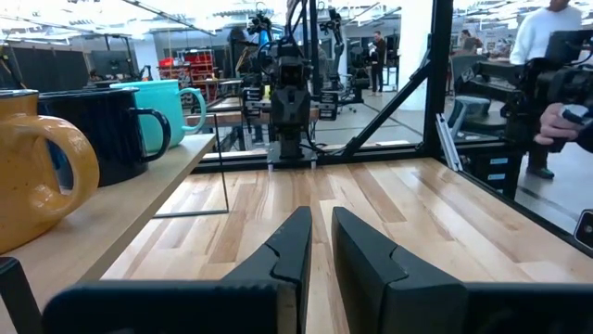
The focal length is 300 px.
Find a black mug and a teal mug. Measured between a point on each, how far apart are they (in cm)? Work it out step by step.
Black mug: pixel (102, 111), depth: about 28.1 cm
Teal mug: pixel (159, 93), depth: about 39.7 cm
Difference across the image: about 4.7 cm
Depth difference = 39.7 - 28.1 = 11.6 cm
Total distance = sqrt(difference across the image^2 + depth difference^2) = sqrt(4.7^2 + 11.6^2) = 12.5 cm
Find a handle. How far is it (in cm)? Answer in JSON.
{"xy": [141, 110], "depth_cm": 31.3}
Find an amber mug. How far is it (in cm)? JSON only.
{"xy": [35, 205], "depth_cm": 20.0}
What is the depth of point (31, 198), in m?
0.198
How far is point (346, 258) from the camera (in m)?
0.083
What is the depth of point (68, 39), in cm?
416.9
